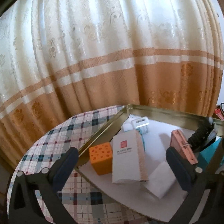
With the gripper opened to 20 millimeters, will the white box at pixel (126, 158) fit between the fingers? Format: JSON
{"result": false}

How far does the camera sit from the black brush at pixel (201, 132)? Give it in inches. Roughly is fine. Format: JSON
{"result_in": 6}

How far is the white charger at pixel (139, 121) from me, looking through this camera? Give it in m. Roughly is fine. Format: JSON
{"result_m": 0.22}

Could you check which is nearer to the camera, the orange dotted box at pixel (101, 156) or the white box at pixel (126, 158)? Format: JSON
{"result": "white box"}

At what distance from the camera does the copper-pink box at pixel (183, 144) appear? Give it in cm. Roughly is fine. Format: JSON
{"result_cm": 14}

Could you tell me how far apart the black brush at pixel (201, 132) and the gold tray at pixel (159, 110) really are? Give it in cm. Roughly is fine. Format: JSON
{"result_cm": 11}

